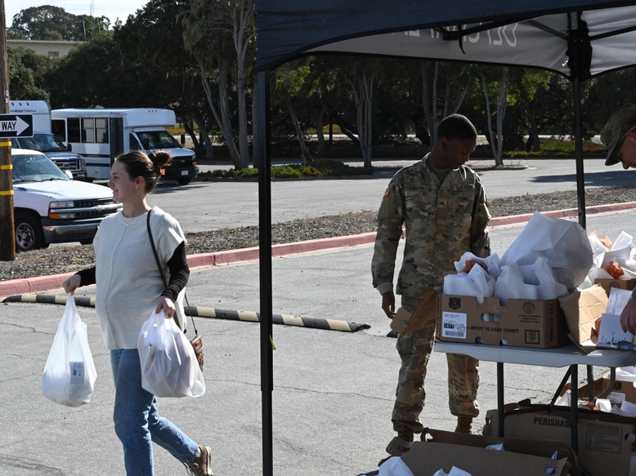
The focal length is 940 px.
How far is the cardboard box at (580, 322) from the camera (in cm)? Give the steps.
Endpoints: (589, 287), (589, 352)
Actual span: about 27.4 cm
Span in the image = 352 - 287 = 65 px
Distance = focal length * actual span / span in the image = 940 * 27.4 / 65 = 396.2 cm
